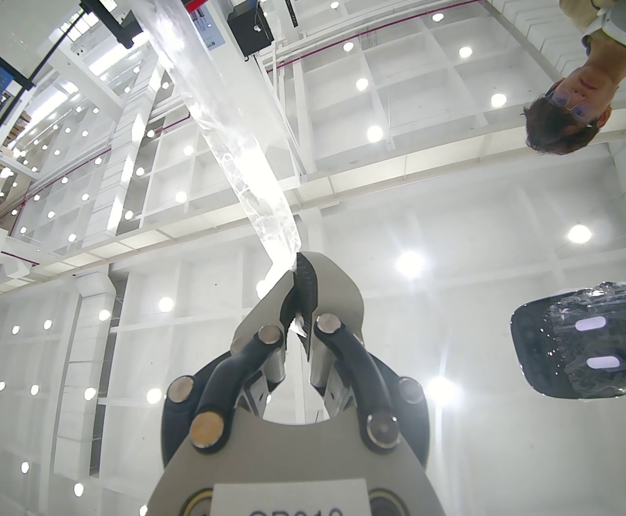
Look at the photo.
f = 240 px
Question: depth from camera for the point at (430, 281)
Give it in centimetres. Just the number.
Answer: 298.5

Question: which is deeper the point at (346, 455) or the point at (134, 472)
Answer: point at (134, 472)

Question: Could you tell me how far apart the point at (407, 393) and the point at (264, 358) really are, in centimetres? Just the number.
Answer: 4.5

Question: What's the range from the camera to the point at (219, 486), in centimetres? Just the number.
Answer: 5.0

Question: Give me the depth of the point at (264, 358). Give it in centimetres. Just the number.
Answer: 7.7

